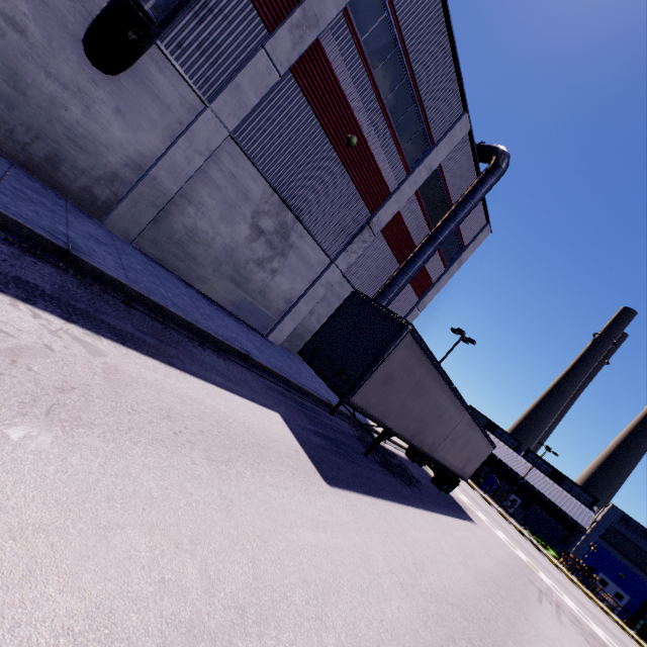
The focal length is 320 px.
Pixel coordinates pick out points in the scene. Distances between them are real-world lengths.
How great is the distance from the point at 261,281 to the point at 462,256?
47.9 ft

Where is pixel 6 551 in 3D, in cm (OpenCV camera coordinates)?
(-193, 139, 197)

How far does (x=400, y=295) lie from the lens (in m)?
20.5

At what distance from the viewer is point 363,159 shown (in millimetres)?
14211

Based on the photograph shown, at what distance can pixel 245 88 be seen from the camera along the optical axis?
1030 centimetres

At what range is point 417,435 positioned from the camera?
490 inches

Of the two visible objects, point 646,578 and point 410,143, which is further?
point 646,578

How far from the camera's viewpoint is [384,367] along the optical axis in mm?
9094

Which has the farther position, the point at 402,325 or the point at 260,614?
the point at 402,325

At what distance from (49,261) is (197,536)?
543 cm

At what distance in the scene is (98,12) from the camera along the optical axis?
23.6 feet

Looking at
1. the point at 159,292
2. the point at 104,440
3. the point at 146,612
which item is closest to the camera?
the point at 146,612

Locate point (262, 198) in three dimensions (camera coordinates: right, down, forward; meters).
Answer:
(-2.37, -4.83, 12.52)

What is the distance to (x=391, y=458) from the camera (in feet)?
48.8

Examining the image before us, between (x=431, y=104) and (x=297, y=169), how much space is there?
7456 millimetres

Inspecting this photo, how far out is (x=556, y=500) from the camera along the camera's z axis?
46031 mm

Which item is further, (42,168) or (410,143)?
(410,143)

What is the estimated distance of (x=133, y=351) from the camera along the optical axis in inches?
208

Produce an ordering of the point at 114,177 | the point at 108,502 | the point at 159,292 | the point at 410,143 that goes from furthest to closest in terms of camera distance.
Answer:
1. the point at 410,143
2. the point at 114,177
3. the point at 159,292
4. the point at 108,502

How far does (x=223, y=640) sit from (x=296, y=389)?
9.26 metres

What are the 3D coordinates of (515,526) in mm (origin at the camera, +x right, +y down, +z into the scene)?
(21134, 22360, 35688)

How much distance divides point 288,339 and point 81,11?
42.4 ft

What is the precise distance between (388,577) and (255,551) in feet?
9.71
